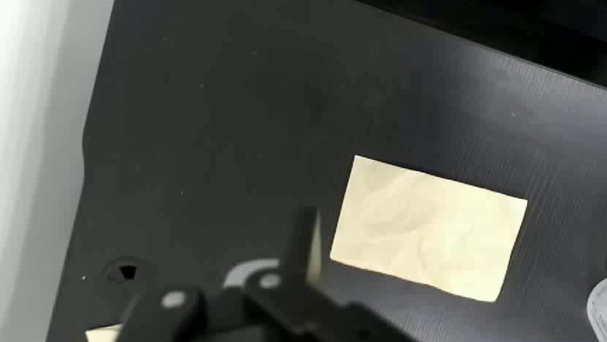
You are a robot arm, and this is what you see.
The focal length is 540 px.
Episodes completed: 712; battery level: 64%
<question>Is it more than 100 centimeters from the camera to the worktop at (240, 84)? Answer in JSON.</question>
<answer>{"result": false}</answer>
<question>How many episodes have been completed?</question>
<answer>A total of 712 episodes have been completed.</answer>
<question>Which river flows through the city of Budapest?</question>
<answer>The Danube flows through Budapest.</answer>
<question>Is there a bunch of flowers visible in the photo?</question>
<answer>No, there are no flowers visible in the photo.</answer>
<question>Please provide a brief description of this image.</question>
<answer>The image shows a dark surface viewed from above, with a cream-coloured rectangular piece of paper or similar material lying on it and part of a dark, blurred gripper at the bottom.</answer>
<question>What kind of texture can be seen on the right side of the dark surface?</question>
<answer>The dark surface shows a fine, streaked texture resembling wood grain.</answer>
